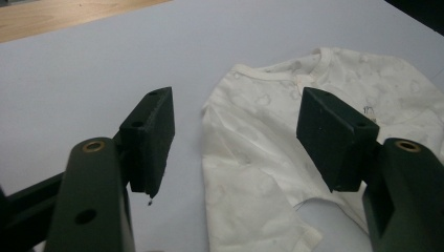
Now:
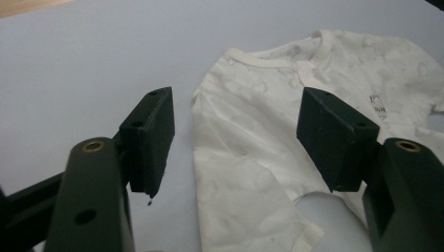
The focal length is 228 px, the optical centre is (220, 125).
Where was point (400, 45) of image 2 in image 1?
[394, 62]
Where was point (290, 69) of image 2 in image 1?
[291, 82]
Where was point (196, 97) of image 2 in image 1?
[205, 109]
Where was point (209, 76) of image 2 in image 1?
[218, 90]
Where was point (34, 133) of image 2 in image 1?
[58, 139]
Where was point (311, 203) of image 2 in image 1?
[310, 208]
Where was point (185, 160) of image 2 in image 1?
[195, 166]
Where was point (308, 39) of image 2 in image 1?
[308, 56]
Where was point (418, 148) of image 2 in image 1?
on the gripper
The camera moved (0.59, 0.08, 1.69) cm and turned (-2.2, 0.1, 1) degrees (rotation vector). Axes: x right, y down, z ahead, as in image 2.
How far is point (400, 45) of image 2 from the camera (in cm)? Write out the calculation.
Same point in image 1: (394, 62)
Lens distortion: small
With the camera's turn undone = (394, 62) rotated by (2.2, -0.1, -1) degrees = (394, 49)
Disparity in x = 394 - 400 = -6 px, too small to triangulate
Depth by eye: about 29.6 cm
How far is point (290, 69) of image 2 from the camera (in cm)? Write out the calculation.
Same point in image 1: (291, 82)
Lens distortion: small
With the camera's turn undone = (291, 82) rotated by (2.2, -0.1, -1) degrees = (290, 72)
Disparity in y = 72 - 69 = 3 px, too small to triangulate
Depth by eye: about 24.0 cm
